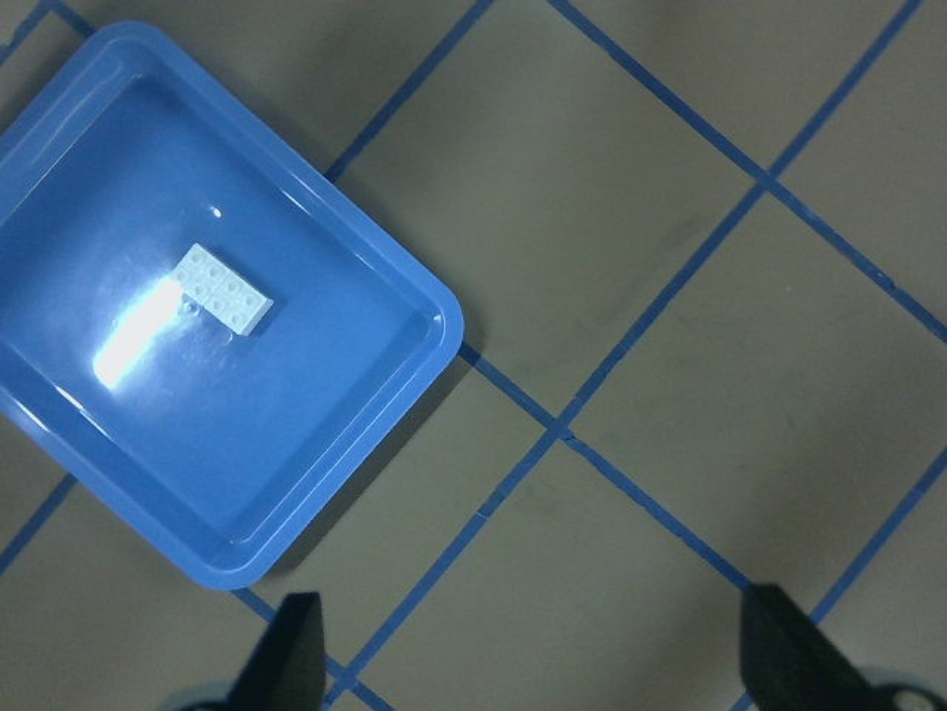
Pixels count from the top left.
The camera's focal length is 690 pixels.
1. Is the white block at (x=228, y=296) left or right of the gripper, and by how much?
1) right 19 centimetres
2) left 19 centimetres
2) left 19 centimetres
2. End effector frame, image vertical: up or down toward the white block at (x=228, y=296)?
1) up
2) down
1) up
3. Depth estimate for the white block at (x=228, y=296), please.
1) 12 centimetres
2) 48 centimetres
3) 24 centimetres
2) 48 centimetres
